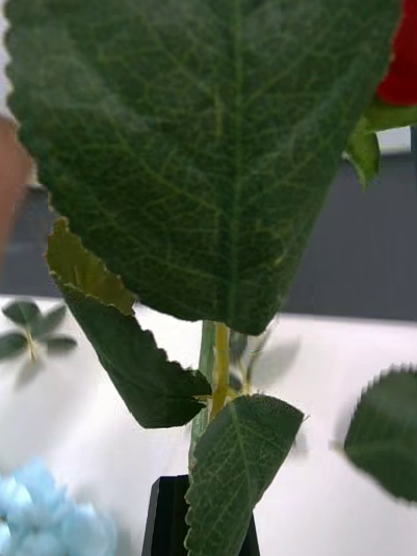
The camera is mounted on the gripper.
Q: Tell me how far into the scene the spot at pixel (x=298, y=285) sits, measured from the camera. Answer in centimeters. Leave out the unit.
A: 143.9
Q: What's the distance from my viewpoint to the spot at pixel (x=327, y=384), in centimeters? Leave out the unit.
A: 33.7
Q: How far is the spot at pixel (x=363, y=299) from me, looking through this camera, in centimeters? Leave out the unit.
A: 131.9
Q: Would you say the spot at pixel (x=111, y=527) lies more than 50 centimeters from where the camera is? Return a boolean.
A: false
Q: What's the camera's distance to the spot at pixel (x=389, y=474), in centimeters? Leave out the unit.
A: 27.1
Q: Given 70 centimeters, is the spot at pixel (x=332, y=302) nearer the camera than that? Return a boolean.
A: false
